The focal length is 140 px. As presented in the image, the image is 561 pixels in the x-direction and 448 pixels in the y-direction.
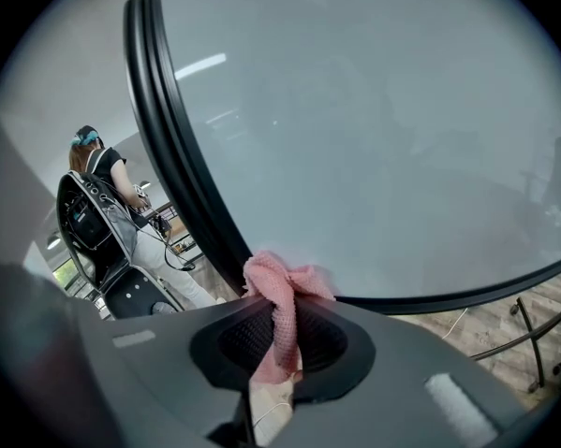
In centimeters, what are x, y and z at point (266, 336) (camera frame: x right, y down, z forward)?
(-1.1, 8.1, 8.5)

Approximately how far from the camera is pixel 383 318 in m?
0.055

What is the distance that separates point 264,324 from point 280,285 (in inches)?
1.12

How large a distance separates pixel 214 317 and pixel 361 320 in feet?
0.242

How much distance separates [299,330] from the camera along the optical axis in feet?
0.297

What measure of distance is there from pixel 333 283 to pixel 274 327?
0.056m

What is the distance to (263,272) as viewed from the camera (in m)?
0.097

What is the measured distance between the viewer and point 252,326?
7.2 centimetres

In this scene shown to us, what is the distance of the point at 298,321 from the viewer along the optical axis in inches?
3.60

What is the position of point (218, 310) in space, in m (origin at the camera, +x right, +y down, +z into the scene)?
(-0.034, 0.047, 0.067)

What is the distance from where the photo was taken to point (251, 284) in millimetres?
97

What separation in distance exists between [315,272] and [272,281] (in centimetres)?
3.2

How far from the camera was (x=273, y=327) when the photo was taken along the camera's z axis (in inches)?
3.63

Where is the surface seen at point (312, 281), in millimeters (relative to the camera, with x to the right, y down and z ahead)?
(23, 42, 97)

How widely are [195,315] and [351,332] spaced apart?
76 mm

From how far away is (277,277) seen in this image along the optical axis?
9.7cm

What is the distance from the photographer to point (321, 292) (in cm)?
9.7
